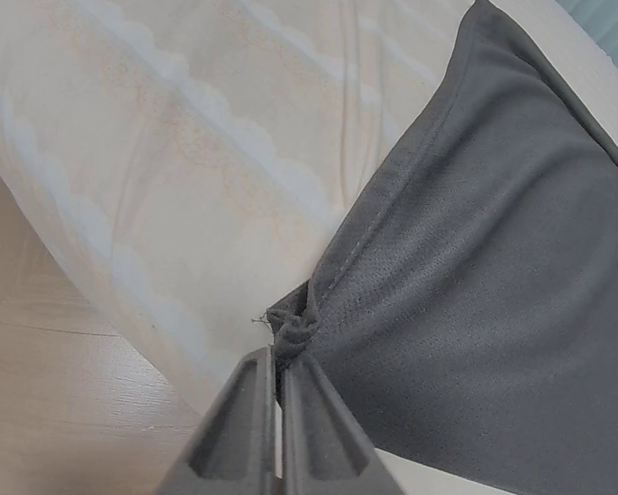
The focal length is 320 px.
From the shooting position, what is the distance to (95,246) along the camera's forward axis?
0.110m

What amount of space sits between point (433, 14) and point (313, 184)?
0.248 meters

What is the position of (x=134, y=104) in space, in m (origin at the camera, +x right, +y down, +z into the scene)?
(-0.077, -0.061, 0.116)

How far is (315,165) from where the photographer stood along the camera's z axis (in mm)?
139

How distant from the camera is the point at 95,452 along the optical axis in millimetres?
380

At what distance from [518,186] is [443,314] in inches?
4.12

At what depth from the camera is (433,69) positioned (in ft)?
0.666

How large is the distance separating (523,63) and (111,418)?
0.701 m

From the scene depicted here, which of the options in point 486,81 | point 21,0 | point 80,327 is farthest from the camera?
point 80,327

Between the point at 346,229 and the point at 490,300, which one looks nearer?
the point at 346,229

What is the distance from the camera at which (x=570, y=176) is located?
0.213 metres

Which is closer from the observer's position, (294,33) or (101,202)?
(101,202)

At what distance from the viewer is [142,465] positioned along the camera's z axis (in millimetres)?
402

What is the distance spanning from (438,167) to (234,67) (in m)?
0.119

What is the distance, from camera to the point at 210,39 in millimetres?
138

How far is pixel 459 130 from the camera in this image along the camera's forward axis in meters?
0.175

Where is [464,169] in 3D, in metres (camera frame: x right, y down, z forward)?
(0.090, -0.042, 0.168)

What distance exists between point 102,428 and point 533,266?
56.1 cm

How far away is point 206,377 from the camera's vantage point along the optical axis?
0.114 meters

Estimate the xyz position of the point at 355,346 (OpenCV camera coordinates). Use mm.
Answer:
(18, 38, 122)

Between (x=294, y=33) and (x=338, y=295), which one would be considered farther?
(x=294, y=33)

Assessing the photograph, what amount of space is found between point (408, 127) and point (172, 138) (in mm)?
128

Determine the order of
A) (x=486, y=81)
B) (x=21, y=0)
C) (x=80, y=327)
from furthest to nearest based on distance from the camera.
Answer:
(x=80, y=327)
(x=486, y=81)
(x=21, y=0)
